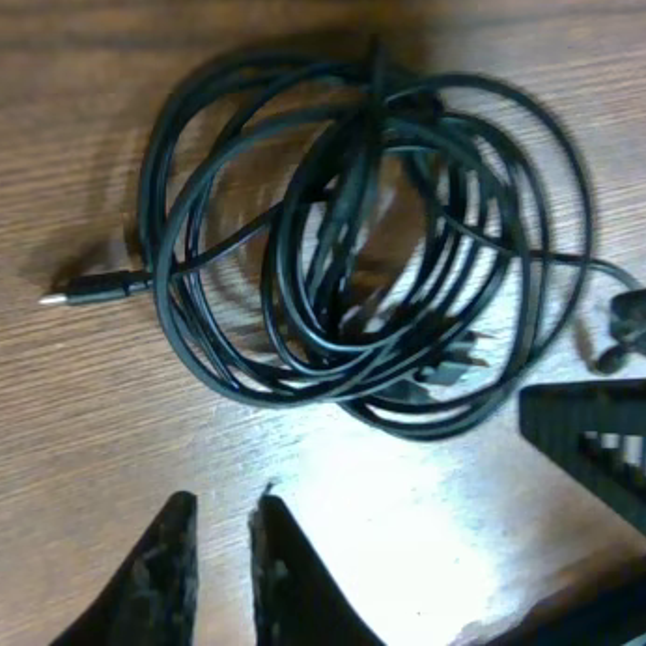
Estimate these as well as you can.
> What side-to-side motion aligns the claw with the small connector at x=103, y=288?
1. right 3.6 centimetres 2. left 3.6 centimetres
2. left 3.6 centimetres
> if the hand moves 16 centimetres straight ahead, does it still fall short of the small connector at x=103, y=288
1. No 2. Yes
1. No
